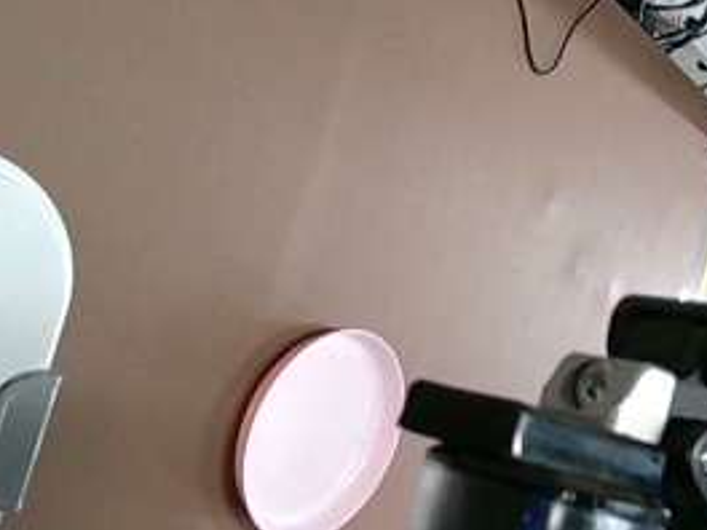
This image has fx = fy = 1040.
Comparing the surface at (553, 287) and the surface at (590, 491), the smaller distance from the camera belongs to the surface at (590, 491).
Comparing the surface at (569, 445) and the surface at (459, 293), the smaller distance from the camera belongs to the surface at (569, 445).
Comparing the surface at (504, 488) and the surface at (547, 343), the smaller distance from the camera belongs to the surface at (504, 488).
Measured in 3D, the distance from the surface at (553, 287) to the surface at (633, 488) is 99.2 centimeters.
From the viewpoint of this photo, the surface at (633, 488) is 15.6 centimeters away.
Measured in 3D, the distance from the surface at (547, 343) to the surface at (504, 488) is 102.2 centimeters.
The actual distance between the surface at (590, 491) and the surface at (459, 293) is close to 85.1 centimeters.
